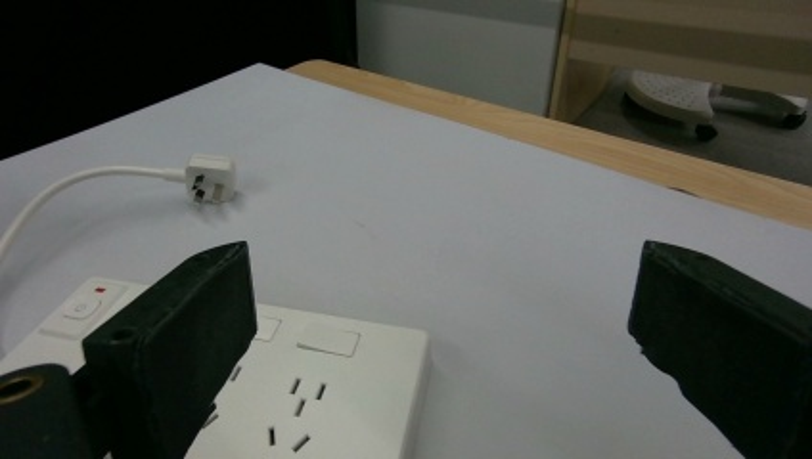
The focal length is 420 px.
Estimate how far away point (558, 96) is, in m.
1.38
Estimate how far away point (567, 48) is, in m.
1.28
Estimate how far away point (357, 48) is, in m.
1.57
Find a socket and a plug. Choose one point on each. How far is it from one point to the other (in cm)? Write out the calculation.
Socket: at (320, 398), depth ≈ 18.5 cm
Plug: at (209, 169), depth ≈ 32.2 cm
Offset across the image ≈ 16.7 cm
Depth offset = 32.2 - 18.5 = 13.7 cm
Total distance = √(offset across the image² + depth offset²) = √(16.7² + 13.7²) = 21.6 cm
